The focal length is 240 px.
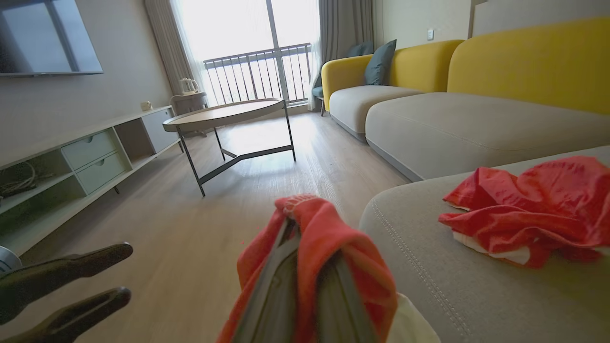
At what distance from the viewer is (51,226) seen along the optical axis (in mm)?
1068

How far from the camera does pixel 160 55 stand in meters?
2.767

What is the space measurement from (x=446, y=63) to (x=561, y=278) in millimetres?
1729

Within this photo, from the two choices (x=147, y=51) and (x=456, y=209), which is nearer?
(x=456, y=209)

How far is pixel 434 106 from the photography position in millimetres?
1068

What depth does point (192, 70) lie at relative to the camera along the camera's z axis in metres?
2.881

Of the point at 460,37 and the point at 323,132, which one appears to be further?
the point at 323,132

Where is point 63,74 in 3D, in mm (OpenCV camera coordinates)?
(-1566, -623, 1442)

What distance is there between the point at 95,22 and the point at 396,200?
267.6 cm

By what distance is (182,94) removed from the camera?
2.858m

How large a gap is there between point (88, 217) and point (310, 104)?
2.844 metres

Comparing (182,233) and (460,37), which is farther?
(460,37)

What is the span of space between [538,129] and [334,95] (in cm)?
198.6

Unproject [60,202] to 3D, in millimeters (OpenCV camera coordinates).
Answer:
(-1388, 185, 1273)

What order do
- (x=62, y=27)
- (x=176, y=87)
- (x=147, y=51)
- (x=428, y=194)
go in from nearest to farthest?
(x=428, y=194), (x=62, y=27), (x=147, y=51), (x=176, y=87)

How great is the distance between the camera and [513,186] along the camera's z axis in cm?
28.5

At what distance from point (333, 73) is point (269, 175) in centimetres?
162.2

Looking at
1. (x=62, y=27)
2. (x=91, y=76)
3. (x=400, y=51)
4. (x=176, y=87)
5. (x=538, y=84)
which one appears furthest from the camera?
(x=176, y=87)

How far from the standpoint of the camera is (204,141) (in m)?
2.799

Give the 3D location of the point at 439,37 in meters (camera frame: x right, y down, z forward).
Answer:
(1.112, -1.093, 1.904)

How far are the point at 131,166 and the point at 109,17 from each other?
58.43 inches

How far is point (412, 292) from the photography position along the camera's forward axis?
314 mm

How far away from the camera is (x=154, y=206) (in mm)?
1446
